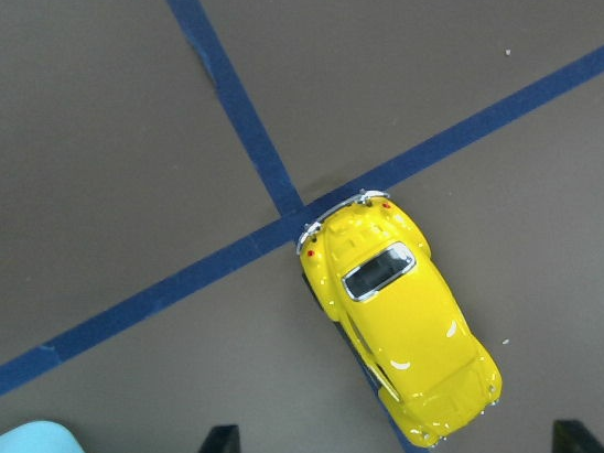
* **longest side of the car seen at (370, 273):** 10 centimetres
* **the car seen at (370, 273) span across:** 4 centimetres
